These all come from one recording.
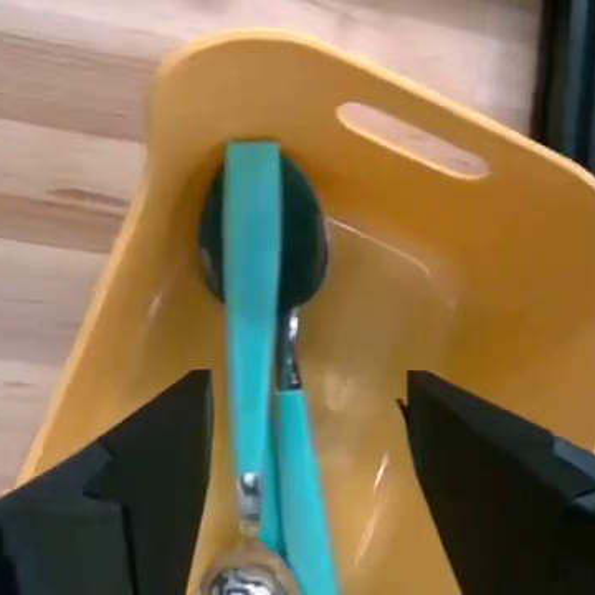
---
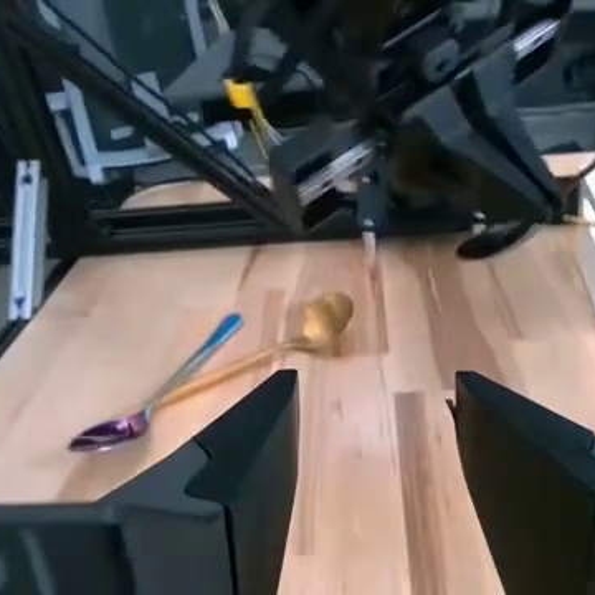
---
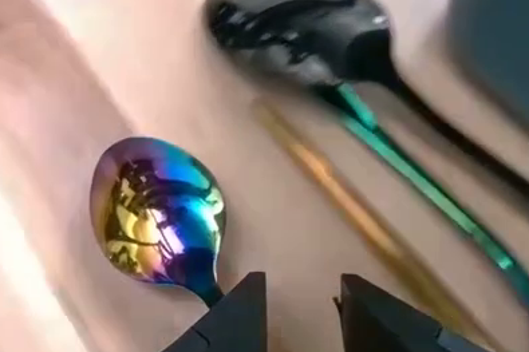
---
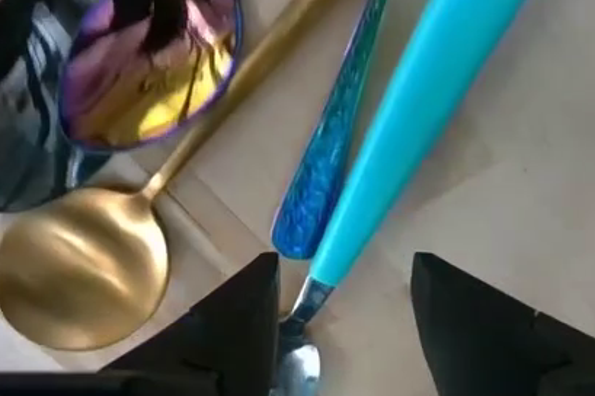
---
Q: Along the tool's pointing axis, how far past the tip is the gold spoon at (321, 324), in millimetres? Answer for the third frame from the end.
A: roughly 285mm
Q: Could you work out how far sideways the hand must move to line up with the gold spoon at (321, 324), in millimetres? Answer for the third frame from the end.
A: 19mm to the left
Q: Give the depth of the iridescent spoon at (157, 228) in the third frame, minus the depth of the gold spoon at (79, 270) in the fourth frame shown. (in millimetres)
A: -52mm
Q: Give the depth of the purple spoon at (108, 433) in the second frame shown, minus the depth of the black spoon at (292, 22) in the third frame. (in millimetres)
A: 210mm
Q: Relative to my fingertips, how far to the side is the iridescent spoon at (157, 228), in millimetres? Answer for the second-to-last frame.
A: 37mm to the left
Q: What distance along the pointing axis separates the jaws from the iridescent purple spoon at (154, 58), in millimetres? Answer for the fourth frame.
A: roughly 31mm
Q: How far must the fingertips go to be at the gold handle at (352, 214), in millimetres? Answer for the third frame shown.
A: roughly 28mm
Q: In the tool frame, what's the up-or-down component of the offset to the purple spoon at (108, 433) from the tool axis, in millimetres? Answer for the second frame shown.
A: 147mm down
